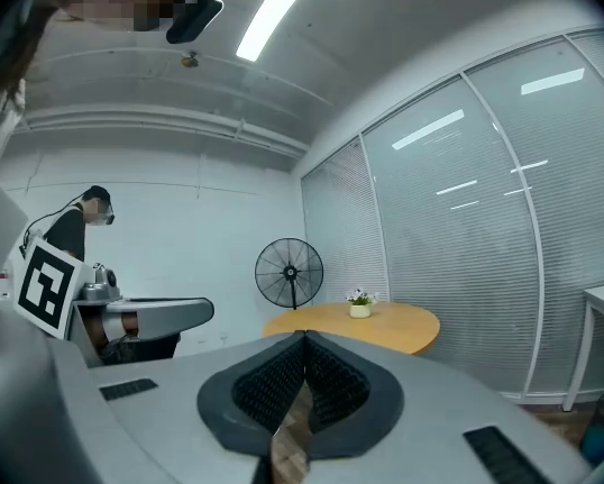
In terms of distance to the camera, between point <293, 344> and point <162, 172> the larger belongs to point <162, 172>.
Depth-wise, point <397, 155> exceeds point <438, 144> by 29 centimetres.
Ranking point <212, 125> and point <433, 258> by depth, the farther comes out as point <212, 125>.
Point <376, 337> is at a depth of 64 centimetres.
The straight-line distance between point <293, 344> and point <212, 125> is 239 centimetres.
